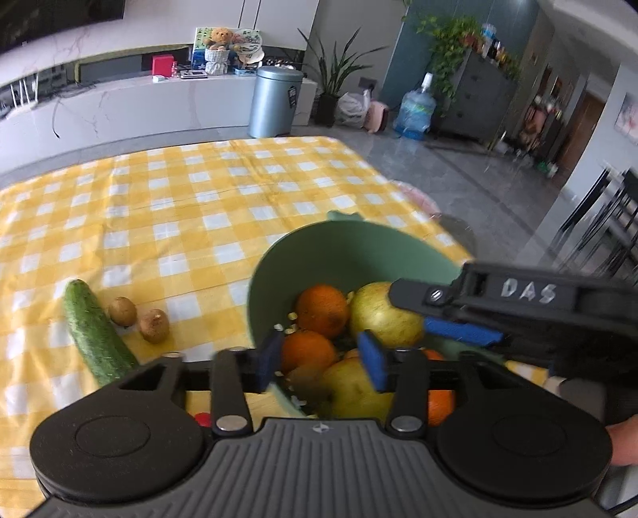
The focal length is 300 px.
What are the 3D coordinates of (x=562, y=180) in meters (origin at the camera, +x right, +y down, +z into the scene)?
(3.786, -1.344, 3.357)

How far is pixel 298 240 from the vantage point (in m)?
0.23

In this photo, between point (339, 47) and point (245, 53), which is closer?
point (245, 53)

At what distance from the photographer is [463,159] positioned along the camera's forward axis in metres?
2.22

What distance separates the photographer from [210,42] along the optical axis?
1.26 metres

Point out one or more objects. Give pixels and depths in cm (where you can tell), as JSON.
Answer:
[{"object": "large yellow-green pear-like fruit", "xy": [383, 315], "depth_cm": 22.6}, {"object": "green bowl", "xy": [351, 251], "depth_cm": 26.9}, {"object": "small brown fruit", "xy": [307, 381]}, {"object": "cucumber", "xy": [98, 333], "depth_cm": 17.2}, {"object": "yellow-and-white checked tablecloth", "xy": [199, 207], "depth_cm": 35.0}]

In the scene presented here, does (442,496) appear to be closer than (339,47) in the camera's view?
Yes

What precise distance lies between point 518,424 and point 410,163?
75.75 inches

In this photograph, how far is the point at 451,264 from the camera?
25.3 centimetres

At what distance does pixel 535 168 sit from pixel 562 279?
4.81 metres

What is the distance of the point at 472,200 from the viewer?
5.394 ft

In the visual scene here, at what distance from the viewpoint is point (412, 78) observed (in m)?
2.13

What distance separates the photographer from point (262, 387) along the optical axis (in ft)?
0.31

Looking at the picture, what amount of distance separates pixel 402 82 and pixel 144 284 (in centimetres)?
261.4

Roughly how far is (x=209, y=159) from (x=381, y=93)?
7.363 feet

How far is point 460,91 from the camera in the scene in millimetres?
2116

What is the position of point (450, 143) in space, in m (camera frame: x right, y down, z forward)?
(1.261, -1.187, 2.515)

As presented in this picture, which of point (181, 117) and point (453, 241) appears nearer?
point (453, 241)
